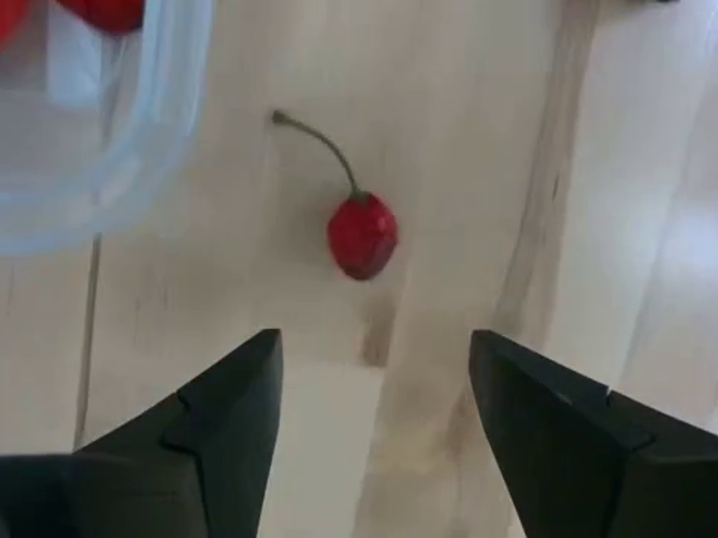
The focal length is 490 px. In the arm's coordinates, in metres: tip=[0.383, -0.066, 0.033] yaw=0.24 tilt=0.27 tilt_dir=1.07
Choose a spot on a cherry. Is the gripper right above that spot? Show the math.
Cherry: pixel (359, 235)
Where the gripper would land: (355, 314)
Error right in the picture: about 0.000 m
Error up in the picture: about 0.024 m
Picture right, in the arm's axes = (cos(yaw), sin(yaw)) = (cos(0.24), sin(0.24)) = (0.971, 0.238)
Picture up, in the arm's axes = (-sin(yaw), cos(yaw)) = (-0.238, 0.971)
Move = error right * picture right + error up * picture up = 0.000 * (0.971, 0.238) + 0.024 * (-0.238, 0.971) = (-0.006, 0.023) m
New position = tip + move = (0.383, -0.066) + (-0.006, 0.023) = (0.377, -0.043) m
Distance to move = sqrt((-0.006)^2 + 0.023^2) = 0.024 m
Lined up (within 0.02 m)? 0.024 >= 0.02, so no
